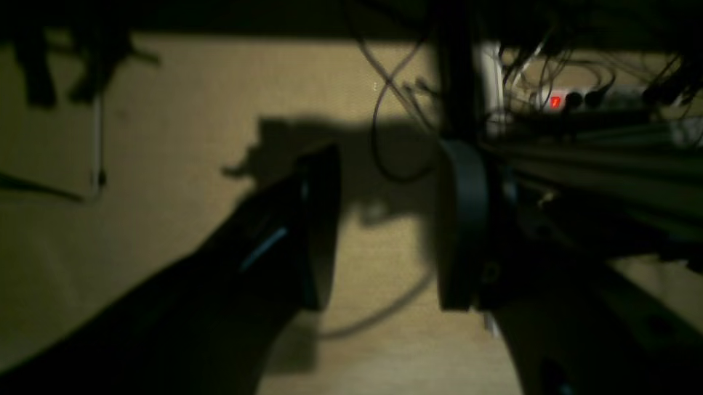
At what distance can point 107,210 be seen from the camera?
248mm

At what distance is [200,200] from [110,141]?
58mm

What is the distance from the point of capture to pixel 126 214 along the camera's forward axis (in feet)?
0.811

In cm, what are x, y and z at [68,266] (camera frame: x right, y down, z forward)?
(-16.6, 4.1, 25.4)

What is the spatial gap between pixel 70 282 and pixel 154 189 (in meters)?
0.079

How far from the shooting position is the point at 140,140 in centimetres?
24.0

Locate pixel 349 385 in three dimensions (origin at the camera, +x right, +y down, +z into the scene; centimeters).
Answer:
(0.0, 12.1, 25.6)

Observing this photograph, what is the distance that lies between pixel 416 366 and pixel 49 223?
237mm

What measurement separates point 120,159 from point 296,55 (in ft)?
0.386

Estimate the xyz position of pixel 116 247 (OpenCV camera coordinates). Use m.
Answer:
(-0.137, 0.030, 0.251)

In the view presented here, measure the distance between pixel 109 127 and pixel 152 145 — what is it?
0.082ft

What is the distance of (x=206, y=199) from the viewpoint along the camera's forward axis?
0.243 metres

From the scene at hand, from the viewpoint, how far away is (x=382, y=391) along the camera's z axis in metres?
0.256

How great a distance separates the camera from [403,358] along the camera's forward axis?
25.2cm

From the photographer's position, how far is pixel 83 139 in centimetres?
24.2

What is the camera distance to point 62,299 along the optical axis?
0.258 metres

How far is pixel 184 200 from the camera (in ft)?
0.800
